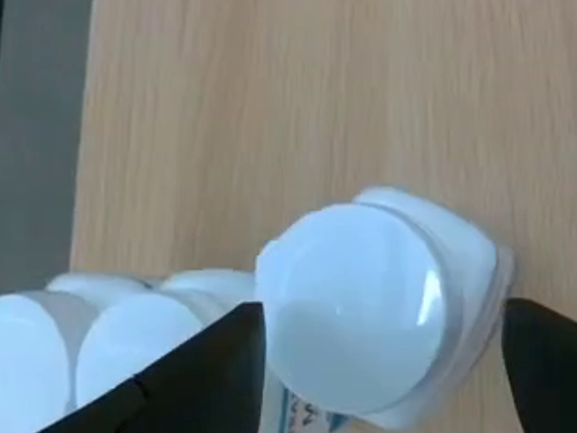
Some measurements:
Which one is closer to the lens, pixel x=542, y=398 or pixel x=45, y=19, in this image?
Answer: pixel x=542, y=398
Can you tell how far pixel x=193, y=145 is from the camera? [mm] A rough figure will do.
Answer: 234
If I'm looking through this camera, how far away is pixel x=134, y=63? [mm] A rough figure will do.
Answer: 253
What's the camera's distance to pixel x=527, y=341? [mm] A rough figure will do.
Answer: 92
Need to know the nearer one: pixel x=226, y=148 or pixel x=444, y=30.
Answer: pixel x=444, y=30
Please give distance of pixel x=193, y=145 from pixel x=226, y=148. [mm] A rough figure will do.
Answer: 15
